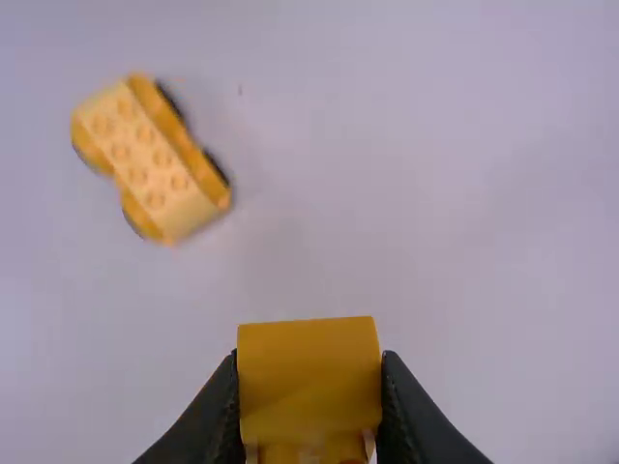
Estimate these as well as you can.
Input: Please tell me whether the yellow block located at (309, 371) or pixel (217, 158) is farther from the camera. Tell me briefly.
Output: Depth comparison of the yellow block located at (309, 371) and pixel (217, 158): the farther is pixel (217, 158).
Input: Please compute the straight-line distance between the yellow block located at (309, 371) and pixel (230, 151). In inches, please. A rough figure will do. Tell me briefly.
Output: The estimated distance from pixel (230, 151) to the yellow block located at (309, 371) is 7 inches.
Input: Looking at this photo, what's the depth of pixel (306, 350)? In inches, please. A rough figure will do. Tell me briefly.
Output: In camera coordinates, pixel (306, 350) has a depth of 3 inches.
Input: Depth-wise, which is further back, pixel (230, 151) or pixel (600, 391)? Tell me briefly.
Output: Of the two, pixel (230, 151) and pixel (600, 391), the farther is pixel (600, 391).
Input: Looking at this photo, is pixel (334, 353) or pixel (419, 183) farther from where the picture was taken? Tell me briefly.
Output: Between pixel (334, 353) and pixel (419, 183), the object deeper in the scene is pixel (419, 183).
